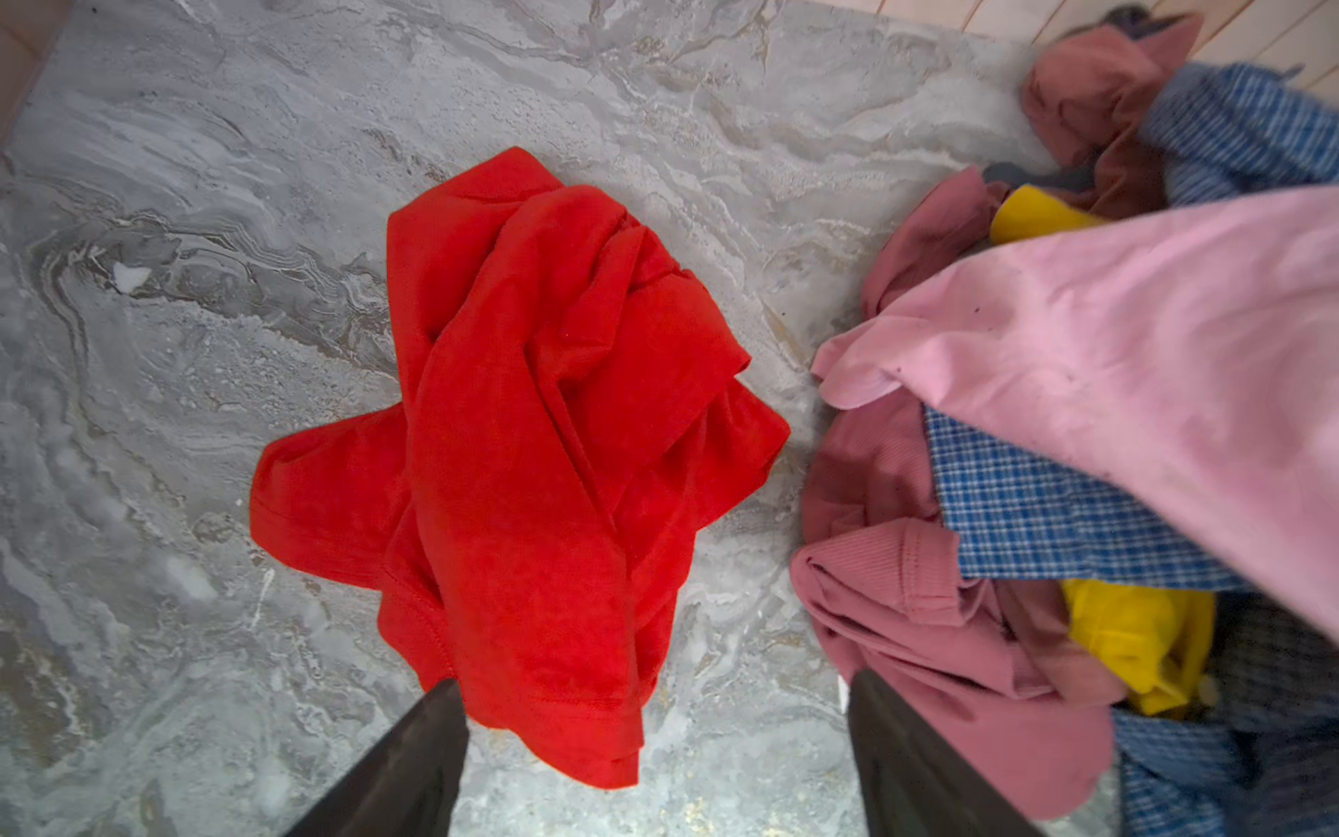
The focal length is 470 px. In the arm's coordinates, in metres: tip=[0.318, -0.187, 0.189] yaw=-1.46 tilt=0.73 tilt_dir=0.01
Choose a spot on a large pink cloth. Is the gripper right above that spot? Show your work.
Large pink cloth: pixel (1137, 347)
Spot straight below the gripper: (630, 627)
Error right in the picture ≈ 0.209 m
Error up in the picture ≈ 0.105 m
Picture right, in the arm's axes = (cos(yaw), sin(yaw)) = (cos(-1.46), sin(-1.46)) = (0.111, -0.994)
Picture up, in the arm's axes = (-sin(yaw), cos(yaw)) = (0.994, 0.111)
Move = error right · picture right + error up · picture up = 0.209 · (0.111, -0.994) + 0.105 · (0.994, 0.111) = (0.128, -0.196) m
Goal = tip + move = (0.318, -0.187) + (0.128, -0.196) = (0.446, -0.383) m
Length of the move = √(0.128² + (-0.196)²) = 0.234 m
Lined up (within 0.02 m)? 0.234 ≥ 0.02, so no
